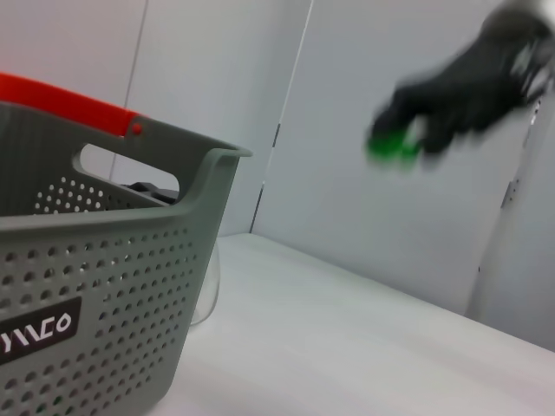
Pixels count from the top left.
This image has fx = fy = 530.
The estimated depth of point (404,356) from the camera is 0.61 metres.
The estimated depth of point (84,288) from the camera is 0.26 metres.
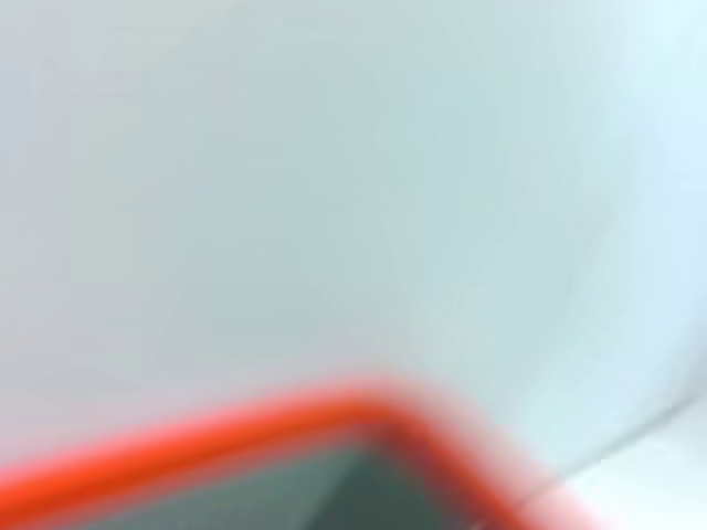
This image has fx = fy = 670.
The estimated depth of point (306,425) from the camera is 0.35 metres.
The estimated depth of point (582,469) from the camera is 0.71 metres.
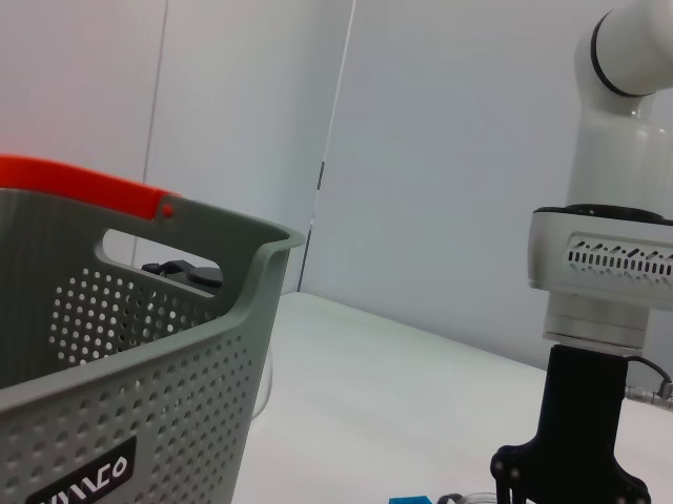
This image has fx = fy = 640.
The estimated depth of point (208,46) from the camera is 0.66 metres.
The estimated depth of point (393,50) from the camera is 0.91 metres.
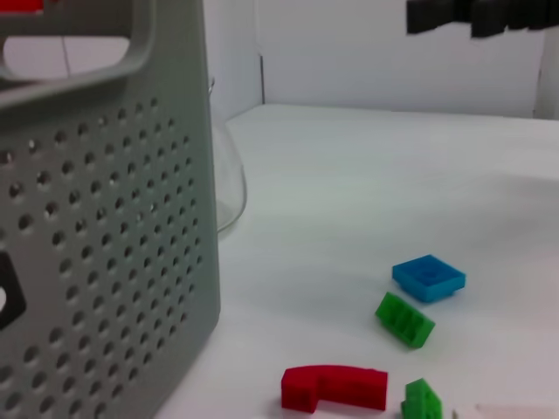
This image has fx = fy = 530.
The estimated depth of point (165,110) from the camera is 0.22 metres.
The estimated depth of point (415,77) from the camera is 0.76 metres.
